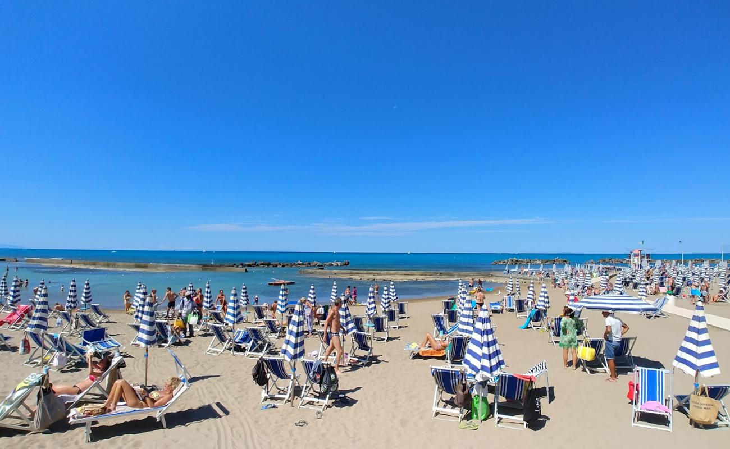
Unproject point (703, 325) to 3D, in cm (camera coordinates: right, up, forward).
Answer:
(474, -141, 554)

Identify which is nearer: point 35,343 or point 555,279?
point 35,343

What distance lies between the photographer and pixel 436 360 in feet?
29.7

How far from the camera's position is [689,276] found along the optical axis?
28188 mm

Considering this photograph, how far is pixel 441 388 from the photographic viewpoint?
19.6 ft

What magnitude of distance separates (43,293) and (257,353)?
5.23 meters

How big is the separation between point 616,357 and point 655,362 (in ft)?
2.97

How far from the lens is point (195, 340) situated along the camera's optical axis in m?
11.3

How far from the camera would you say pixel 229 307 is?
1112 centimetres

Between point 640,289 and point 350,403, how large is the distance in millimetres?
18419

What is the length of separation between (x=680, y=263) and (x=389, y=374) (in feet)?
276

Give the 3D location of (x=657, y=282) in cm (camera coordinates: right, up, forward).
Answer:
(1877, -373, 2539)

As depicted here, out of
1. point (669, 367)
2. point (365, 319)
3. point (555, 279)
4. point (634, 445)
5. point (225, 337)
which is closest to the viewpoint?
point (634, 445)

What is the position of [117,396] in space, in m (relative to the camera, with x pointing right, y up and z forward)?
(-3.31, -2.30, 5.30)

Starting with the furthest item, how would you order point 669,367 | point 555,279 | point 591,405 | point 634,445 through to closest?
point 555,279
point 669,367
point 591,405
point 634,445

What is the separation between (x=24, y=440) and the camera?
193 inches

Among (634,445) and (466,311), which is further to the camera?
(466,311)

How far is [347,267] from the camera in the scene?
72.1 meters

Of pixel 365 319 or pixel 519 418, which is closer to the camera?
pixel 519 418

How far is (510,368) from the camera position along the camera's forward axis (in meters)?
8.31

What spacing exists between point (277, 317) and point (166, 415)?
9807 mm

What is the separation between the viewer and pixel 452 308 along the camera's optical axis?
629 inches

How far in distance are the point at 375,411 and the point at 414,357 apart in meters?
3.44
